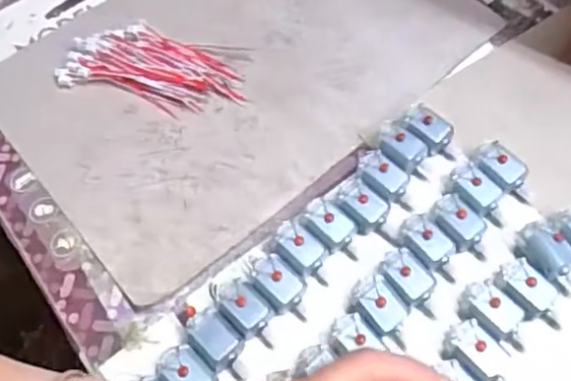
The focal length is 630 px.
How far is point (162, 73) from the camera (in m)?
0.382
